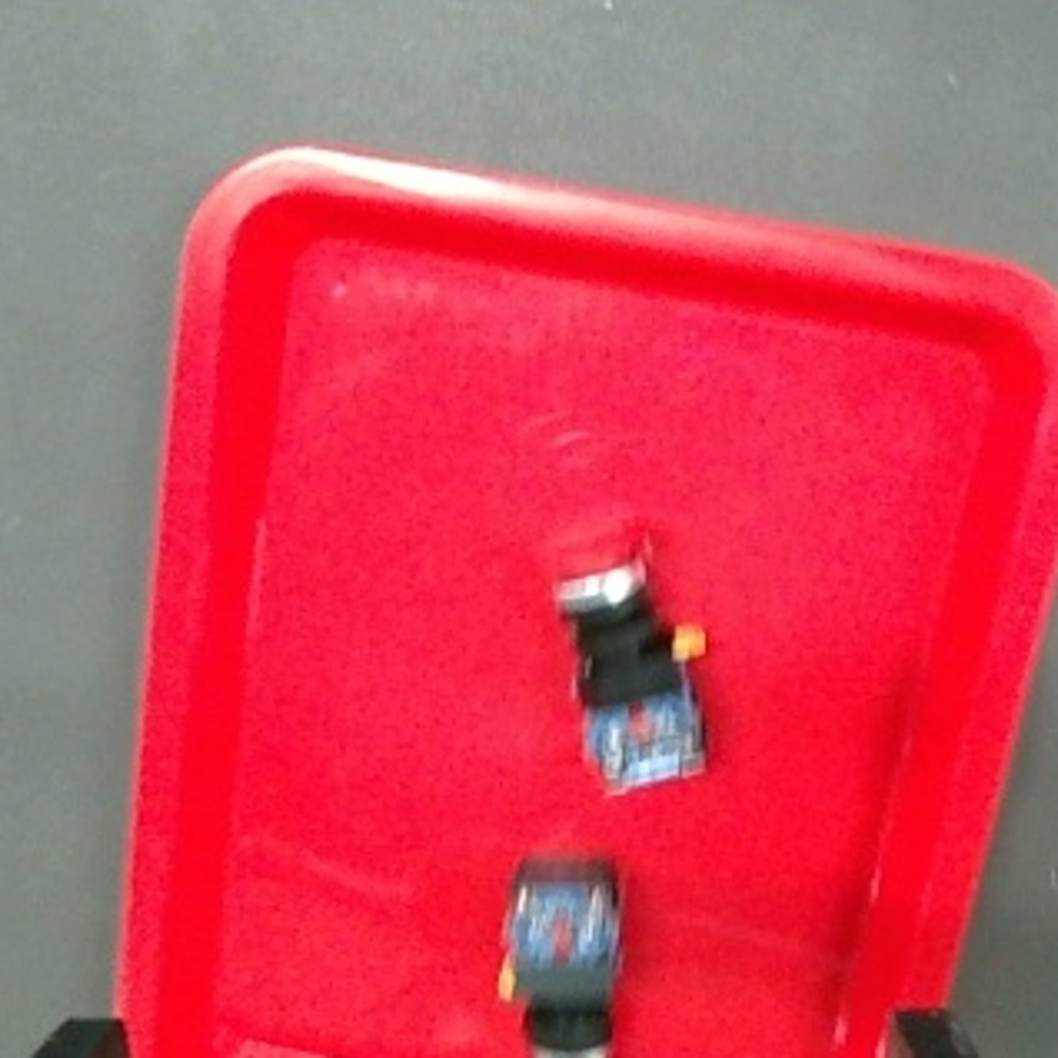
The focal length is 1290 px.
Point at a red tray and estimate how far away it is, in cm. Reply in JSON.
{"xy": [387, 630], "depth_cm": 42.3}
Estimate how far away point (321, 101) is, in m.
0.390
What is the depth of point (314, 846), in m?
0.441
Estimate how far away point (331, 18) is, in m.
0.385
